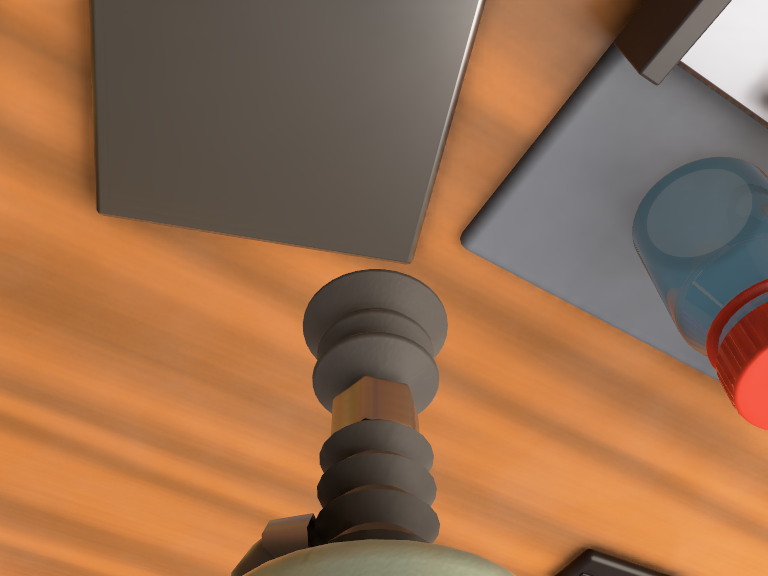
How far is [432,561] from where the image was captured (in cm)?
6.8

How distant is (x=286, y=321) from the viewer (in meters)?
0.309

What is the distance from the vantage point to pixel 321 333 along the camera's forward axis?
0.121 m

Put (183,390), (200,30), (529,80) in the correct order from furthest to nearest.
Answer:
(183,390)
(529,80)
(200,30)

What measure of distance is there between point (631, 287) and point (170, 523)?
10.64 inches

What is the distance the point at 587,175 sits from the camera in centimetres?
26.2

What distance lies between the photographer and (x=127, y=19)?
0.731ft

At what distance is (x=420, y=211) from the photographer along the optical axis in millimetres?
266

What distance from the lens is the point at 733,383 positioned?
204mm

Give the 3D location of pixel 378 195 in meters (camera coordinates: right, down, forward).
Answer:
(-0.002, -0.033, 0.261)

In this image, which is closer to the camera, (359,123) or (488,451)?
(359,123)

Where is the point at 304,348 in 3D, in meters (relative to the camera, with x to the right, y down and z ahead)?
(-0.035, 0.027, 0.318)

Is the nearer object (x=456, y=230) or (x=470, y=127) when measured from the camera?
(x=470, y=127)

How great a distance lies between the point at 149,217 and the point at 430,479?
200 millimetres

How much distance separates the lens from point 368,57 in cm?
23.1

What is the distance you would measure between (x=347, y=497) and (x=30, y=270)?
0.247 meters

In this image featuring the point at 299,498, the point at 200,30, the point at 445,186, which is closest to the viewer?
the point at 200,30

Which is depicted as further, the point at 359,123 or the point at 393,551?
the point at 359,123

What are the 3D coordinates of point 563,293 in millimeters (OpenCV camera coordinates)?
(73, 2, 295)

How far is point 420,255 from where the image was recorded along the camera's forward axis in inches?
11.40

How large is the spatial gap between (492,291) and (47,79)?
0.183m

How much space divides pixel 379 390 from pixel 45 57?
19.8cm
